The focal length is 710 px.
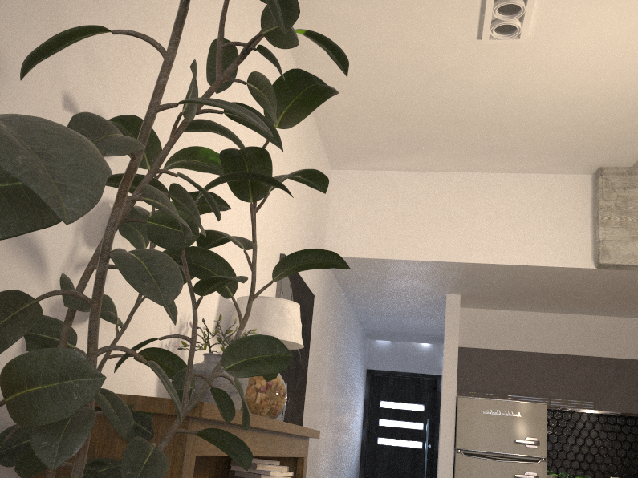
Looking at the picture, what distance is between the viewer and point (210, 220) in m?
3.17

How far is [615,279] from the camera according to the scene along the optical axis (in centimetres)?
618

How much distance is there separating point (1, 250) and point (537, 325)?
22.4 ft

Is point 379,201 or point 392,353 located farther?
point 392,353

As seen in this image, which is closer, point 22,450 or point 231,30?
point 22,450

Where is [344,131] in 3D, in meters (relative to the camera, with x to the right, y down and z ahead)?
(0.20, -0.86, 5.72)

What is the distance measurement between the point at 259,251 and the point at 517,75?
2.09 m

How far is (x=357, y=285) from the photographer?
7.26m

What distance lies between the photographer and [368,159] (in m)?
6.22

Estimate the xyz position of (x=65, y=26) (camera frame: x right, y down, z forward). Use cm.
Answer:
(-68, -57, 190)

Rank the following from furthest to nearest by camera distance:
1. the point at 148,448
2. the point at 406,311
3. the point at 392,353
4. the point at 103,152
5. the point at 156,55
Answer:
the point at 392,353, the point at 406,311, the point at 156,55, the point at 148,448, the point at 103,152

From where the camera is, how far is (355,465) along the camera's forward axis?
9703mm

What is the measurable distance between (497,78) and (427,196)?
1.70 metres

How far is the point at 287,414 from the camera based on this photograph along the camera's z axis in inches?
191

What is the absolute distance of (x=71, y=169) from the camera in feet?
1.56

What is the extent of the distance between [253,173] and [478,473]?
228 inches

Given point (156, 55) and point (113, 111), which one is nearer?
point (113, 111)

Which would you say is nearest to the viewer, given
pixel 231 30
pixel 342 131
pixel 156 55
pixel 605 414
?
pixel 156 55

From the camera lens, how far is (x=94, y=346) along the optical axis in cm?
104

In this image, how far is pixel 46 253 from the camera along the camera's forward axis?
1.84m

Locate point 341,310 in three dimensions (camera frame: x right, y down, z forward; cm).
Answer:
(24, 77, 757)

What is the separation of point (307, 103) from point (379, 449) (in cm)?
922

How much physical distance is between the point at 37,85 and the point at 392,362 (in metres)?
9.20
